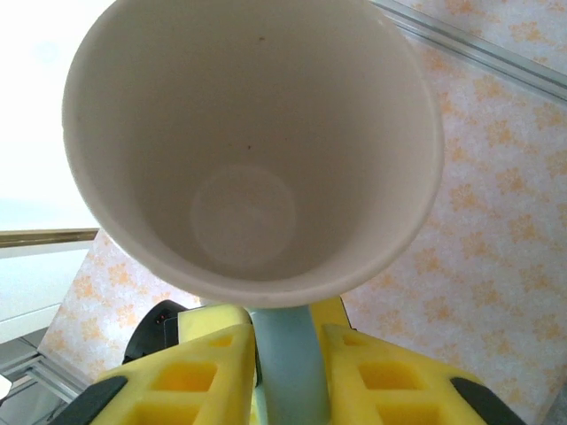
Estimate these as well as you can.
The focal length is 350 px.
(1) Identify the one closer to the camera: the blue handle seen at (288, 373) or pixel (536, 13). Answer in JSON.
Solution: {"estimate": "blue handle seen at (288, 373)"}
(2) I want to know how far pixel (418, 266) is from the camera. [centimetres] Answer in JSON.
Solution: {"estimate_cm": 68}
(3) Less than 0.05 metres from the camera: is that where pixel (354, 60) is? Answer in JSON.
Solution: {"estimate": false}
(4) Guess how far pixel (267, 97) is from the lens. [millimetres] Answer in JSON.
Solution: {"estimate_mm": 126}
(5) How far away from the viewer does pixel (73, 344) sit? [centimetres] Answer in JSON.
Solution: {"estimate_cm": 78}
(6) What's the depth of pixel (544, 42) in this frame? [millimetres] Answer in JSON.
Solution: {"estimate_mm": 590}
